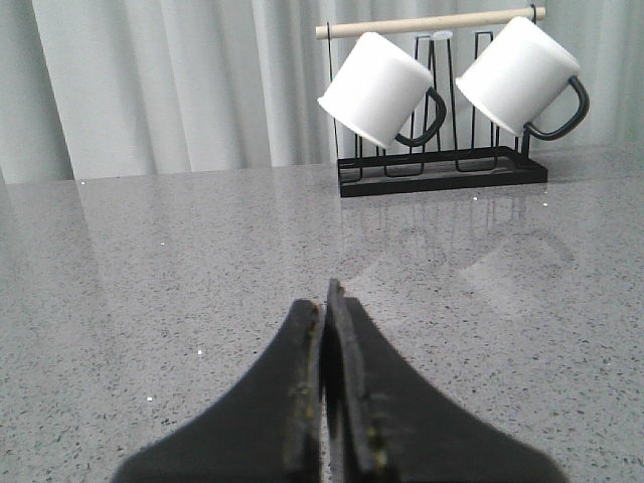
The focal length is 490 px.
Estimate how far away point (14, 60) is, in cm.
67.8
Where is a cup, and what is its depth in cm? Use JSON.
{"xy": [378, 86], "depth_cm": 48.2}
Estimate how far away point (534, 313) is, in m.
0.303
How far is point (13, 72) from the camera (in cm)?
68.3
